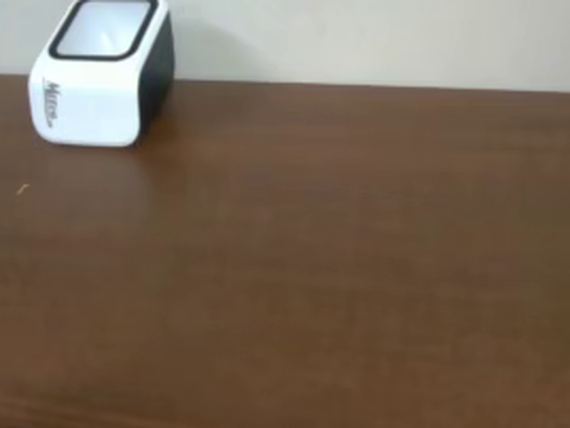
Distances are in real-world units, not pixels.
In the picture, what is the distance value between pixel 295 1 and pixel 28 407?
404 mm

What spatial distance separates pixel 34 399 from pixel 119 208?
0.163 meters

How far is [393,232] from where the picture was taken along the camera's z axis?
433 millimetres

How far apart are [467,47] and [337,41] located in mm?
114

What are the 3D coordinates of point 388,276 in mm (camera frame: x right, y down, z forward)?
(60, 35, 398)

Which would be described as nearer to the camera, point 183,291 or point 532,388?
point 532,388

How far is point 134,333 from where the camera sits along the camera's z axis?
366mm

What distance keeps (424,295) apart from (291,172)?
0.515 feet

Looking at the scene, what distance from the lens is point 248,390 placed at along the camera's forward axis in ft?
1.087

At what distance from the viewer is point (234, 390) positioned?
33.2 centimetres

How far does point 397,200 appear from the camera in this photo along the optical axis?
464 millimetres

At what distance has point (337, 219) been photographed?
0.447 meters

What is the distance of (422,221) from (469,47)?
22.2cm

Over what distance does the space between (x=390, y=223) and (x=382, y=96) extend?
0.652 ft

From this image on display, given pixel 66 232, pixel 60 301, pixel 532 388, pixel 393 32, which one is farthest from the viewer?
pixel 393 32

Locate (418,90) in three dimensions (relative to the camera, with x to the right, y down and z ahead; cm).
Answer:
(12.0, -11.2, 61.0)

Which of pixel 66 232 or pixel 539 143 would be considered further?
pixel 539 143

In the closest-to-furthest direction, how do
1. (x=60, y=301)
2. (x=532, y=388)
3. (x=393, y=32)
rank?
(x=532, y=388)
(x=60, y=301)
(x=393, y=32)

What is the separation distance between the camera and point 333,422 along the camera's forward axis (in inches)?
12.36

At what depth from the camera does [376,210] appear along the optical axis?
452 millimetres

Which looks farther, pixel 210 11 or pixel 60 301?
pixel 210 11

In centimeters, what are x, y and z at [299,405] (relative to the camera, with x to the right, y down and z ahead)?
(0.7, 8.7, 32.3)

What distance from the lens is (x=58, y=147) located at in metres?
0.546
